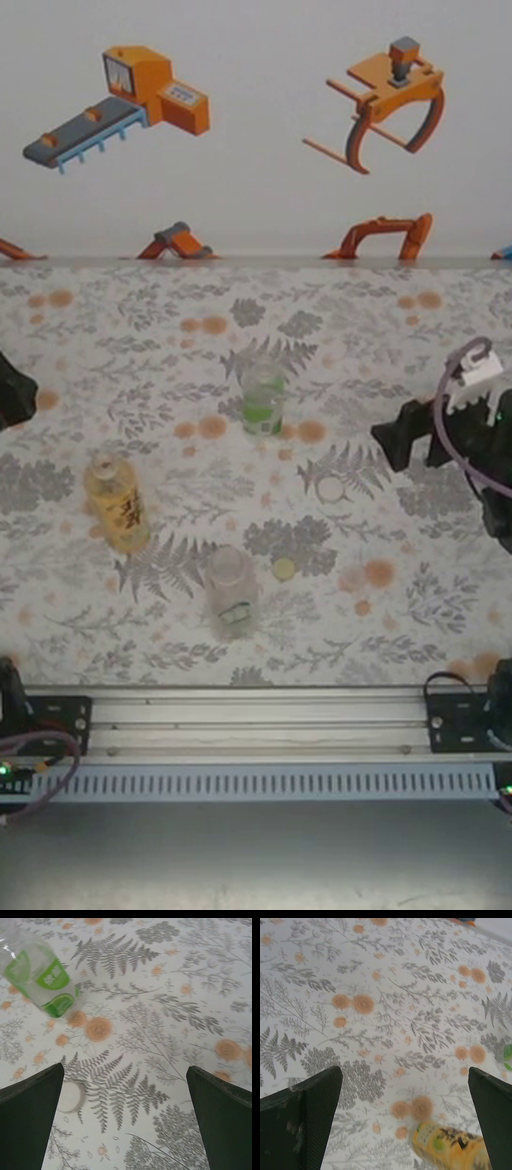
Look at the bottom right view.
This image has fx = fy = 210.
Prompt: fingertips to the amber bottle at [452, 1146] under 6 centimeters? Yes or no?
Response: No.

